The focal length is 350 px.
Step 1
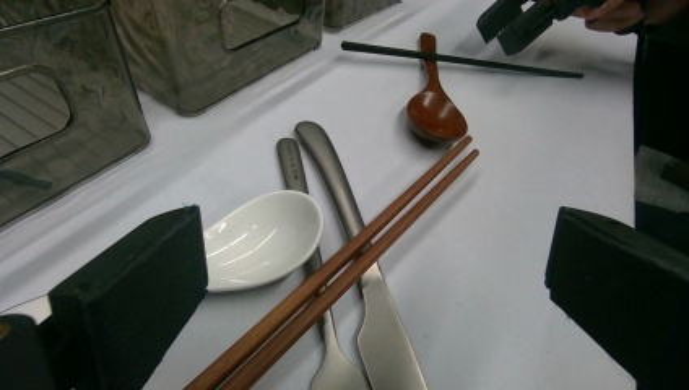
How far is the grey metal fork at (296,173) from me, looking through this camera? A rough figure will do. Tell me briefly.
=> 20 centimeters.
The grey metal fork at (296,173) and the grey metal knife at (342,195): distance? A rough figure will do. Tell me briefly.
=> 3 centimeters
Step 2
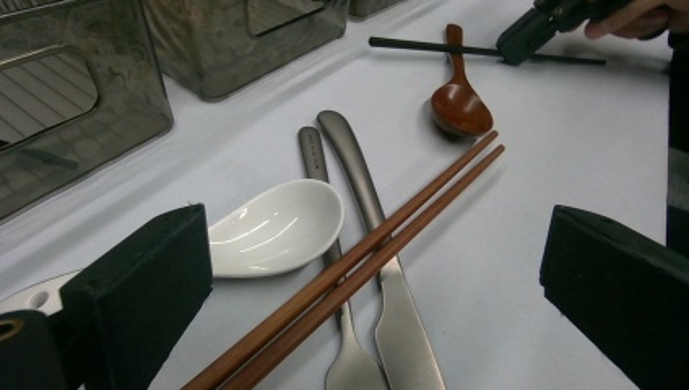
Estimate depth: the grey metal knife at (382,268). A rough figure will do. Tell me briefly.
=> Roughly 16 centimeters from the viewpoint.
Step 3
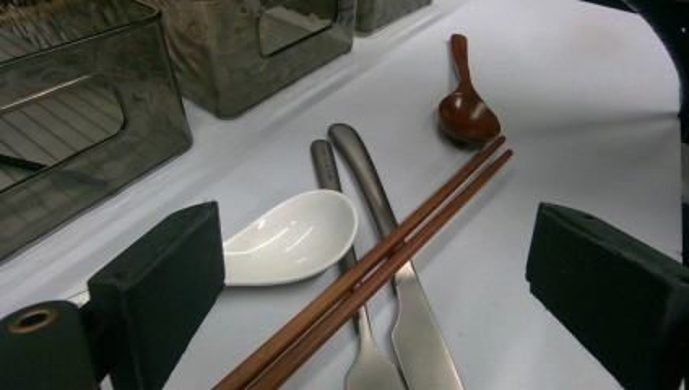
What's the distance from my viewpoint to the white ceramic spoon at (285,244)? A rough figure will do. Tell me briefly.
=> 16 centimeters, roughly.
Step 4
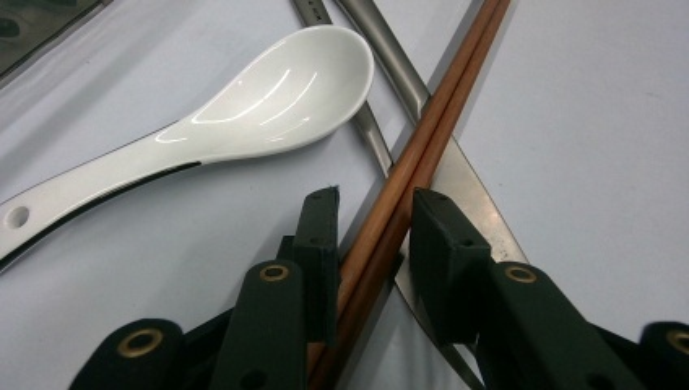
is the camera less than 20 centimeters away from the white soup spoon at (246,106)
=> yes
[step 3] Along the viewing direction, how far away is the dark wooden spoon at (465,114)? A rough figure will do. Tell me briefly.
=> Around 23 centimeters.
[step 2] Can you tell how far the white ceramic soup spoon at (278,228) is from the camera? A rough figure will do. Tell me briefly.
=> Estimated at 15 centimeters.
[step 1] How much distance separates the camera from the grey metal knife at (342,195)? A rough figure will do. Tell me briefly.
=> Depth: 19 centimeters.
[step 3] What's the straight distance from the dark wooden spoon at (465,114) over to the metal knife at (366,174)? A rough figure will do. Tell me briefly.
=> Best guess: 9 centimeters.
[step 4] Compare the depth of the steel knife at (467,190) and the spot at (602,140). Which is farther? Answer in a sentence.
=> The farther one is the spot at (602,140).
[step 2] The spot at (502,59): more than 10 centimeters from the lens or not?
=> yes
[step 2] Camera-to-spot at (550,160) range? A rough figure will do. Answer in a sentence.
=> I'd say 23 centimeters.
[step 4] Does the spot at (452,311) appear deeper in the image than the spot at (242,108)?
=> no
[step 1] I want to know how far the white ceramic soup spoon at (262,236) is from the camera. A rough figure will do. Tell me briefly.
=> 16 centimeters from the camera.
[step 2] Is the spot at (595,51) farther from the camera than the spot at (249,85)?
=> yes
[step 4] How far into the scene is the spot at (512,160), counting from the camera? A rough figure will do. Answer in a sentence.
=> I'd say 13 centimeters.
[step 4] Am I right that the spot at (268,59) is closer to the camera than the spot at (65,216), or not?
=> no
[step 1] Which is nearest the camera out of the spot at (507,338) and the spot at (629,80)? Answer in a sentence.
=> The closer one is the spot at (507,338).
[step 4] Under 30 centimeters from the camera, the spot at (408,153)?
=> yes
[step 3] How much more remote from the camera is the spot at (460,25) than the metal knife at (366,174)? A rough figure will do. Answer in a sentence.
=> It's 17 centimeters farther away.
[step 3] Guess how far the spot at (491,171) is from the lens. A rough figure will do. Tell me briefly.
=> Close to 20 centimeters.
